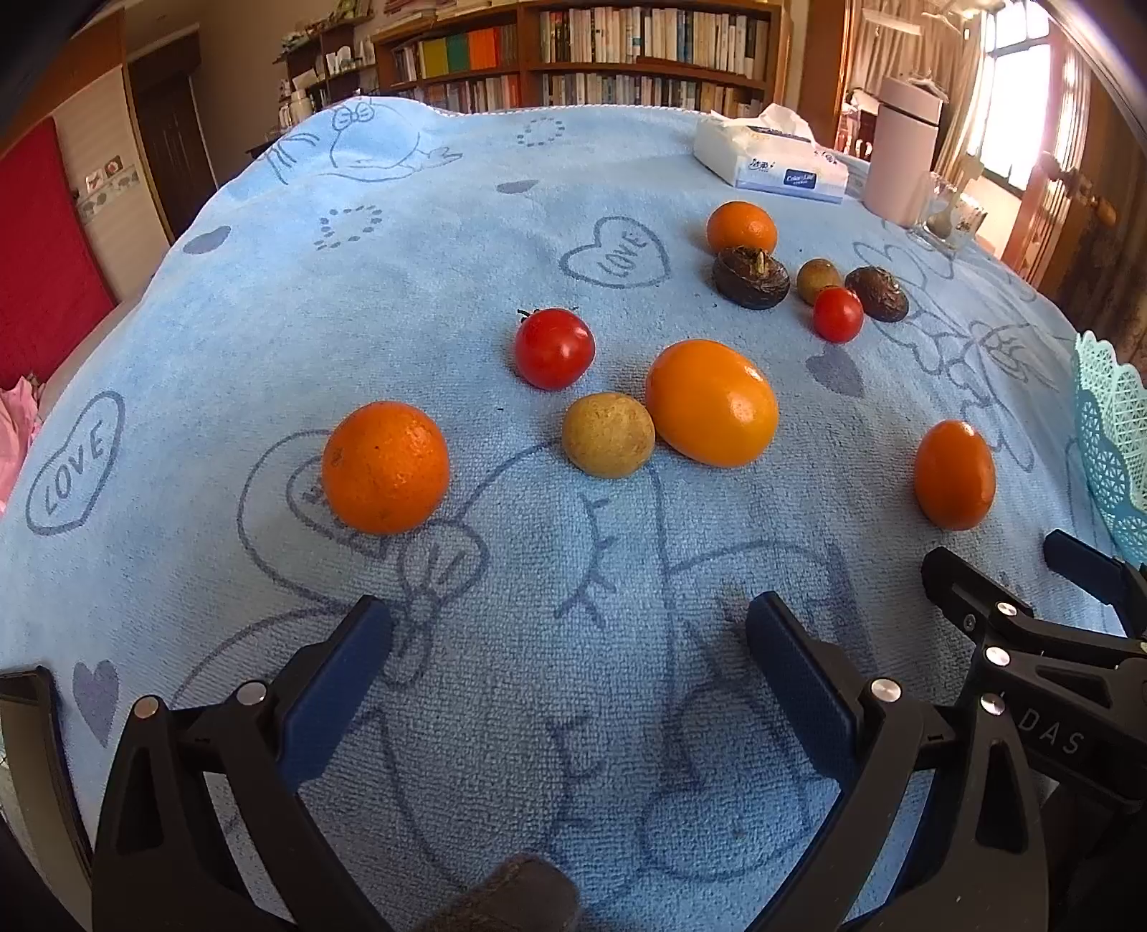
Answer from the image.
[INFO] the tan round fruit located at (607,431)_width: 2.7 centimetres
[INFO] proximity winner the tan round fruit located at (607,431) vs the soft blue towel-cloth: the soft blue towel-cloth
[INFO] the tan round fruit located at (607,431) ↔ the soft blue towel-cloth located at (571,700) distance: 7.1 centimetres
